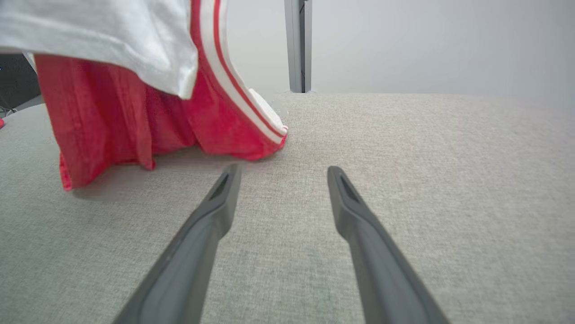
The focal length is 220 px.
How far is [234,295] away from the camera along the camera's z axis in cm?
12.9

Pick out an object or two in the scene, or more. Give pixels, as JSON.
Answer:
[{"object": "garment", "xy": [135, 113]}]

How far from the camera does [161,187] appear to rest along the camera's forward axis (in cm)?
19.9

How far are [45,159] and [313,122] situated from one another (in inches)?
13.07

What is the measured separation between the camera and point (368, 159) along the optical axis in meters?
0.210

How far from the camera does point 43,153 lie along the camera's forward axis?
0.871 ft

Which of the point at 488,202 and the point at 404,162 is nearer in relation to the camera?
the point at 488,202

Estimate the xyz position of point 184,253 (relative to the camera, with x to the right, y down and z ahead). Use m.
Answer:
(-0.029, 0.027, 0.062)

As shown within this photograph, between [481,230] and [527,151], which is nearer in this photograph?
[481,230]

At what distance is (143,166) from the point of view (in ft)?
0.724

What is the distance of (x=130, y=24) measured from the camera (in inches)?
5.09

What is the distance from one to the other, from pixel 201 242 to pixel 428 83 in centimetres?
69.0

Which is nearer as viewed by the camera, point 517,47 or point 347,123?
point 347,123

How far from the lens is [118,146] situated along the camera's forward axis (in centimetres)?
20.6

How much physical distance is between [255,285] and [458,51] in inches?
26.53

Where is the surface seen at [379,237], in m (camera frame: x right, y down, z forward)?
(0.030, 0.025, 0.070)

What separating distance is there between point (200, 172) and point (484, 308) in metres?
0.226

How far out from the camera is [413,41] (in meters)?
0.526
